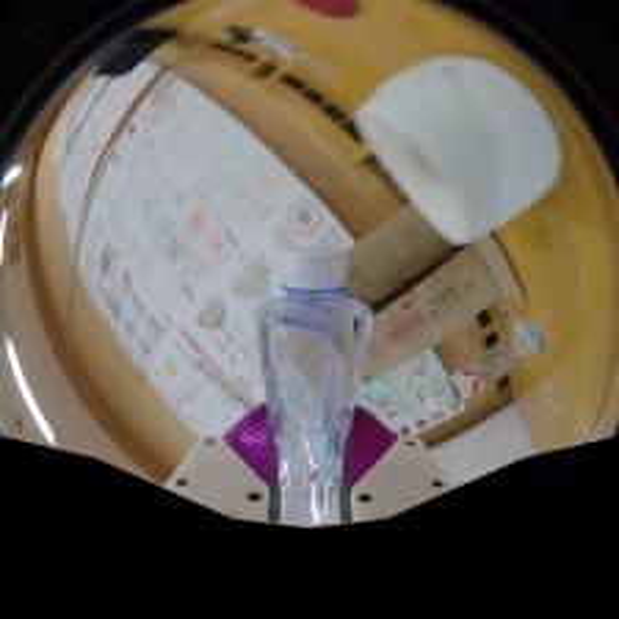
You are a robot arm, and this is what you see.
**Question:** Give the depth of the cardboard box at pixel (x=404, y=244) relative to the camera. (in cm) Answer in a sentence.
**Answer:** In this image, the depth of the cardboard box at pixel (x=404, y=244) is roughly 37.9cm.

